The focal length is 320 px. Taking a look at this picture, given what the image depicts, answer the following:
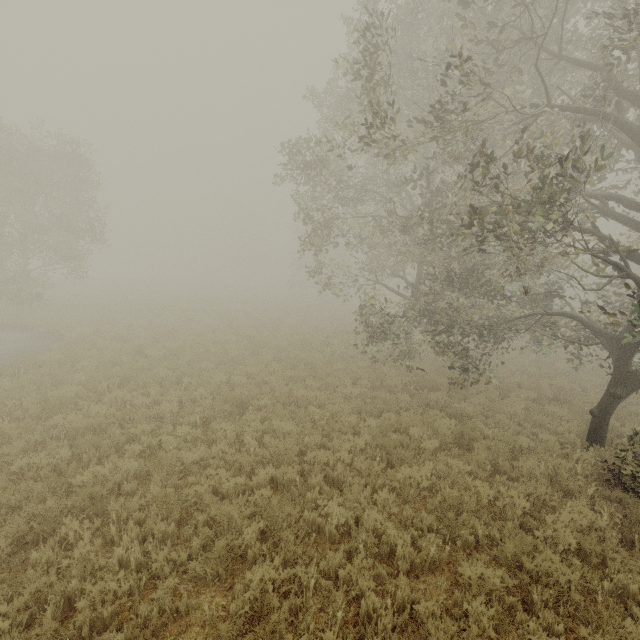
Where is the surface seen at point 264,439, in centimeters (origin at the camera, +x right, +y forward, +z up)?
(-138, 797, -298)

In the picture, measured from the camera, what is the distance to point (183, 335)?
1720 cm

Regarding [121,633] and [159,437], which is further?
[159,437]

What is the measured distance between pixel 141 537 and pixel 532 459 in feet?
26.6

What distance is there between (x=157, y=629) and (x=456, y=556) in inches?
181

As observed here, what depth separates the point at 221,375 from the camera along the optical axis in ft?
39.4

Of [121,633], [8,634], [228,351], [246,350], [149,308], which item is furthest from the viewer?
[149,308]

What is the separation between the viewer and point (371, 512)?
5.71 metres

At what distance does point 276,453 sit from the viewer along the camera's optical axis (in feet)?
24.3

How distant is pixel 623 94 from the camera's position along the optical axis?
7617 millimetres

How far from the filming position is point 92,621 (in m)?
3.97

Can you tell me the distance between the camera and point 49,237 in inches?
736

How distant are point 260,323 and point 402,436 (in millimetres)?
16395

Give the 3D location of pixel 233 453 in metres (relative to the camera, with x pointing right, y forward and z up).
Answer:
(-1.97, 7.30, -3.05)

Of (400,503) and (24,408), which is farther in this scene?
(24,408)

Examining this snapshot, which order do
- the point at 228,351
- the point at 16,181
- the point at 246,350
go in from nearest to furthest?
the point at 228,351
the point at 246,350
the point at 16,181

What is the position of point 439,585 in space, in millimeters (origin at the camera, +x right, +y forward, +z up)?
(1837, 4918, -4080)

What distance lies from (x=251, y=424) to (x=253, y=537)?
3.75 meters

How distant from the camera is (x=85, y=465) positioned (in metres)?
6.83

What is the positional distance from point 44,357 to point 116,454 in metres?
7.38

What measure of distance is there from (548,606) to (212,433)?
720 cm

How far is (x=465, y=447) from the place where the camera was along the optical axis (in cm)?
899

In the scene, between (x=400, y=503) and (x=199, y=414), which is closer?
(x=400, y=503)
